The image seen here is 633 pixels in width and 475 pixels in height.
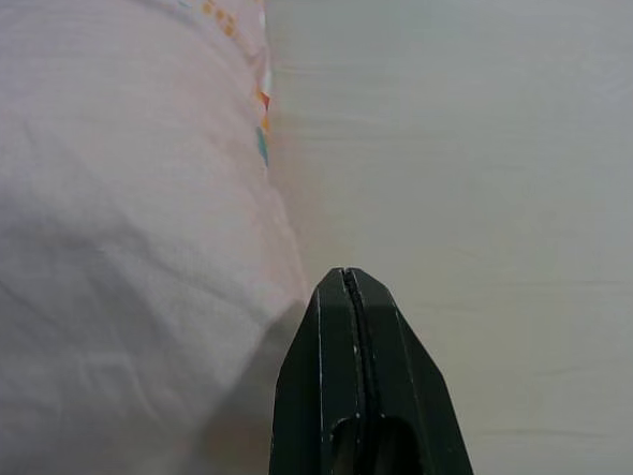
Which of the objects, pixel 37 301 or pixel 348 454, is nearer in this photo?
pixel 348 454

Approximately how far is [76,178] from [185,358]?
5.5 cm

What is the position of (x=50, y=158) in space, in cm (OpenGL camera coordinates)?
(-7.1, 2.1, -11.5)

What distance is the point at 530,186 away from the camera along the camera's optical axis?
329 mm

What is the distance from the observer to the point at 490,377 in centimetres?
22.4

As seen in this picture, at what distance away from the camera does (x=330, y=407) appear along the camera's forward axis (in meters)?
0.066

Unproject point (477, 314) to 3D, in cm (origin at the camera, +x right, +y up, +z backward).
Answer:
(9.1, -4.3, -24.7)

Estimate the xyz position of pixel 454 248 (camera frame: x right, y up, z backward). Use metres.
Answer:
(0.088, -0.007, -0.280)

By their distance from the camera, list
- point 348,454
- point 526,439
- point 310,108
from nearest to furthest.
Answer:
point 348,454
point 526,439
point 310,108

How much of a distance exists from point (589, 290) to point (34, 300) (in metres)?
0.282

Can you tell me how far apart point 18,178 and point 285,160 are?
0.226 meters

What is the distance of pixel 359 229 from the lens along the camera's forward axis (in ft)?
0.932

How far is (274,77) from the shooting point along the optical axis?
41.9 centimetres

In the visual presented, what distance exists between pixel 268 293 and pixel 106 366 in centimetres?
4.5

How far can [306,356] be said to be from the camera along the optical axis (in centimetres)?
7.7

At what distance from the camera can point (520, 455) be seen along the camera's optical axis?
203 millimetres

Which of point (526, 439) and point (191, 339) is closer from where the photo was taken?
point (191, 339)

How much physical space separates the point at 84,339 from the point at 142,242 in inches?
1.14

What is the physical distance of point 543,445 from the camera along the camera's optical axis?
20.6cm

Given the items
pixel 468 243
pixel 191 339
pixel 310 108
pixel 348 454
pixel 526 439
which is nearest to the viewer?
pixel 348 454

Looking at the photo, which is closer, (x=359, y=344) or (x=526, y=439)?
(x=359, y=344)

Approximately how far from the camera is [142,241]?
0.355ft

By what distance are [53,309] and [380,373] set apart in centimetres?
8.7
